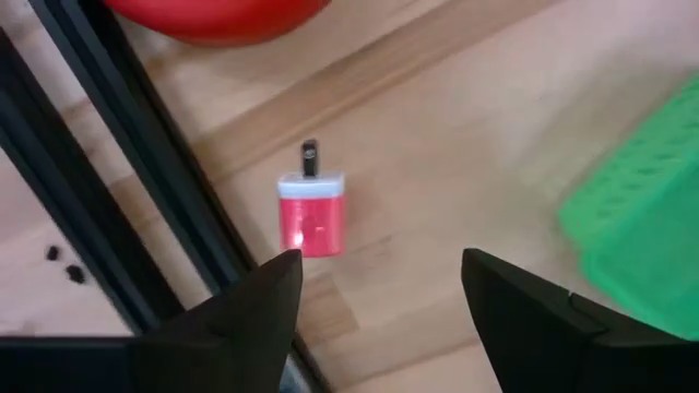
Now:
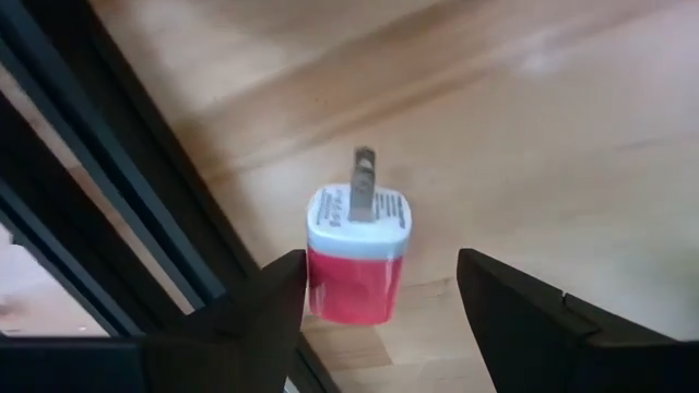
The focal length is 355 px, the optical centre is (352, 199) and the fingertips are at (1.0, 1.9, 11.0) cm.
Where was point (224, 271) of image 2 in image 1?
[232, 255]
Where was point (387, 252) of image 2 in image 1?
[331, 192]
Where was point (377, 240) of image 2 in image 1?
[323, 184]
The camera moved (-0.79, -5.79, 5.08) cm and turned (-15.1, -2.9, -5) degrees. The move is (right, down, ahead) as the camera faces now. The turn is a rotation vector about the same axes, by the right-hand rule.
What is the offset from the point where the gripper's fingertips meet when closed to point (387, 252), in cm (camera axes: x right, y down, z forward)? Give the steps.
In image 1: (331, 192)
Lens distortion: small
With the camera's turn undone = (331, 192) rotated by (15.1, 2.9, 5) degrees = (354, 95)
Parallax in y = 95 - 252 = -157 px
Pixels from centre = 95 - 199 = -104 px
Depth = (focal length · move down - pixels from centre · move ahead) / parallax = (355 · (-5.79) - (-104) · 5.08) / (-157) = (-2055.45 - (-528.32)) / (-157) = -1527.13 / (-157) = 9.7 cm
Right of the camera = (x - centre x) · depth / focal length = (387 - 352) · 9.7 / 355 = 1.0 cm
Down from the camera = (y - centre y) · depth / focal length = (252 - 199) · 9.7 / 355 = 1.4 cm
Offset = (right, down, depth) - fingertips = (1.0, 1.4, 9.7) - (1.0, 1.9, 11.0) = (0.0, -0.5, -1.3) cm
Between the fingers? yes
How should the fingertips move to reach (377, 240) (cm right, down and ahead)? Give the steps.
In image 1: (323, 184)
Lens distortion: small
With the camera's turn undone = (323, 184) rotated by (15.1, 2.9, 5) degrees = (346, 85)
Parallax in y = 85 - 240 = -155 px
Pixels from centre = 85 - 199 = -114 px
Depth = (focal length · move down - pixels from centre · move ahead) / parallax = (355 · (-5.79) - (-114) · 5.08) / (-155) = (-2055.45 - (-579.12)) / (-155) = -1476.33 / (-155) = 9.5 cm
Right of the camera = (x - centre x) · depth / focal length = (377 - 352) · 9.5 / 355 = 0.7 cm
Down from the camera = (y - centre y) · depth / focal length = (240 - 199) · 9.5 / 355 = 1.1 cm
Offset = (right, down, depth) - fingertips = (0.7, 1.1, 9.5) - (1.0, 1.9, 11.0) = (-0.3, -0.8, -1.5) cm
Between the fingers? maybe
